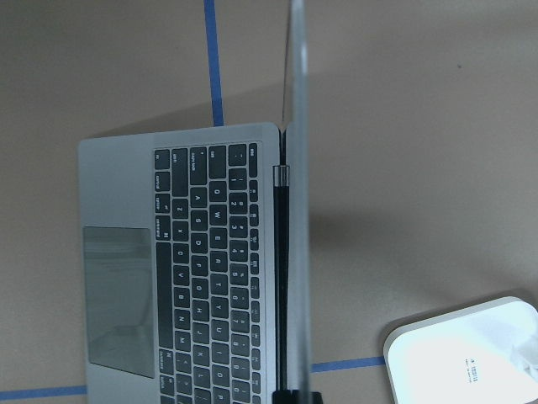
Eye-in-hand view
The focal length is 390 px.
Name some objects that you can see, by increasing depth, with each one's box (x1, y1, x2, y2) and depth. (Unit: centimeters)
- silver laptop: [79, 0, 309, 404]; 32.4 cm
- white plastic container: [383, 297, 538, 404]; 41.6 cm

